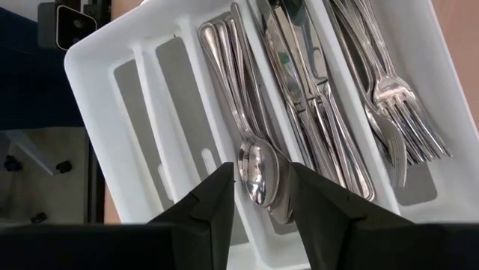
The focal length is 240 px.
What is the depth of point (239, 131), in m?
0.236
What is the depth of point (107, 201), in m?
0.305
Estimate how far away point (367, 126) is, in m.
0.190
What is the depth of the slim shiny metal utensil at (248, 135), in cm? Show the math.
Real size ≈ 16.8 cm
Endpoints: (219, 34), (269, 204)
Apparent size = sqrt((269 - 219)^2 + (204 - 34)^2) = 177 px
Depth = focal length * real size / apparent size = 240 * 16.8 / 177 = 22.8 cm
